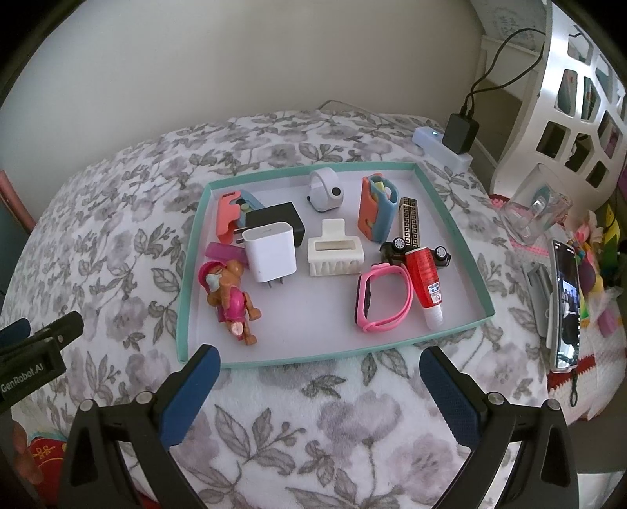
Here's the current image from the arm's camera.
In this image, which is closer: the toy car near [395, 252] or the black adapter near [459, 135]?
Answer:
The toy car.
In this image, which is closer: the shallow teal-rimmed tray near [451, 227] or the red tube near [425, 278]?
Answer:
The red tube.
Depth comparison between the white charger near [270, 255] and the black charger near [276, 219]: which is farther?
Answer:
The black charger.
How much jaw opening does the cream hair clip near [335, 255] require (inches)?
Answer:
Around 2.0 in.
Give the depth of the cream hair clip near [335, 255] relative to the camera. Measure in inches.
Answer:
Around 8.6 in.
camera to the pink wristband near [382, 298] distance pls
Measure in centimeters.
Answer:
Around 22.8 cm.
